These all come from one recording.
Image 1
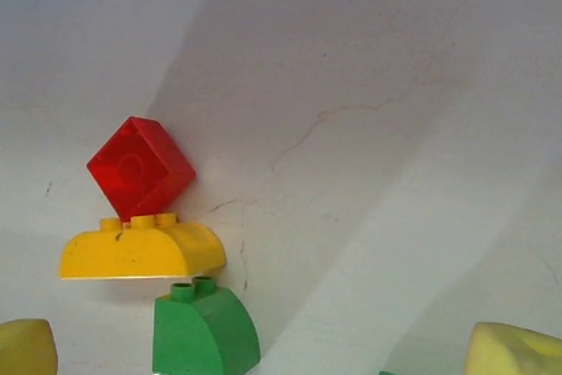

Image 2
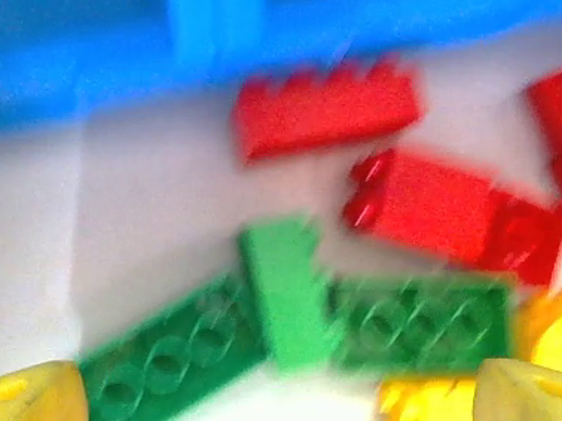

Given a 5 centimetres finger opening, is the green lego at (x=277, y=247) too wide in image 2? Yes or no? no
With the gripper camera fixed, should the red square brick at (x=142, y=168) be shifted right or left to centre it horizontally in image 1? right
